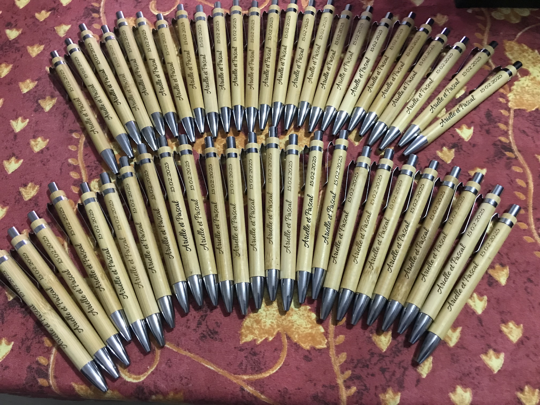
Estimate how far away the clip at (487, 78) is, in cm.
37.1
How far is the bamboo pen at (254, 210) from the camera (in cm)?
33.0
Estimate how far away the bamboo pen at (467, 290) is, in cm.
31.0
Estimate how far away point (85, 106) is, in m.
0.36
